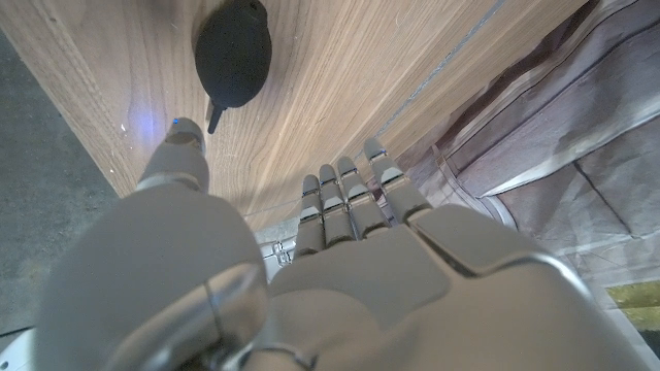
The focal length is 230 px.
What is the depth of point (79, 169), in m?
0.655
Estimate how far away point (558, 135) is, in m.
0.469
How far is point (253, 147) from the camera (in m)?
0.352
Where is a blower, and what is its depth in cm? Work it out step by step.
Pixel: (234, 54)
Endpoints: (197, 70), (270, 58)
Span in the image = sqrt((270 - 197)**2 + (70 - 58)**2) = 74 px
Real span ~ 5.4 cm
Distance from the camera = focal length * real span / span in the image = 230 * 5.4 / 74 = 16.8 cm
